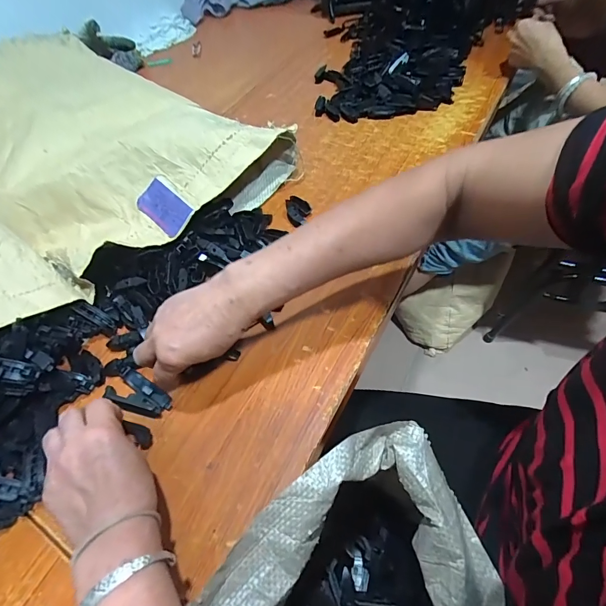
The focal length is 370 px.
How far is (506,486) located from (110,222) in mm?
598

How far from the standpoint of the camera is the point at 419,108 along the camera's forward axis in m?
0.658

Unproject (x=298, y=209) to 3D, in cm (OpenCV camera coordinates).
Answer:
(-0.6, -13.8, 54.5)

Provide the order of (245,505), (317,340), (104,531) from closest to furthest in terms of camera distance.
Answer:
(104,531) < (245,505) < (317,340)

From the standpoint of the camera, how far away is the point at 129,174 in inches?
21.45

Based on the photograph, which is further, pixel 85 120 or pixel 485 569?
pixel 85 120

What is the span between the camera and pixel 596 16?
2.304 ft

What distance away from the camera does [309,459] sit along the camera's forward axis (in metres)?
0.357

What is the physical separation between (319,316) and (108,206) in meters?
0.364

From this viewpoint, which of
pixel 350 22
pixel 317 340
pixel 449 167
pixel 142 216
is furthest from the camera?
pixel 350 22

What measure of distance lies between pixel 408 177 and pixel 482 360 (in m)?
0.829

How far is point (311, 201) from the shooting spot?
57.1cm

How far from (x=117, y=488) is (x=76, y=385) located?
0.178m

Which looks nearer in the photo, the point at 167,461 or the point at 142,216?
the point at 167,461

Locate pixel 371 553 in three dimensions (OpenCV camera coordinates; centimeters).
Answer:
(7.5, 27.5, 40.5)

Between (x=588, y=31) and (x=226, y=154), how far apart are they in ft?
2.498

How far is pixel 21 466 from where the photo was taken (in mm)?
363

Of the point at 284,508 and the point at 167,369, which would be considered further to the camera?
the point at 167,369

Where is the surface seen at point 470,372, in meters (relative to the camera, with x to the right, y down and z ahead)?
(0.455, 0.189, 1.004)

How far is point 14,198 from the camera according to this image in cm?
53.0

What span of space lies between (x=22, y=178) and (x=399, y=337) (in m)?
0.883

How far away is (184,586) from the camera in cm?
31.0

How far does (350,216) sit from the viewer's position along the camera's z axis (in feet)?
1.082
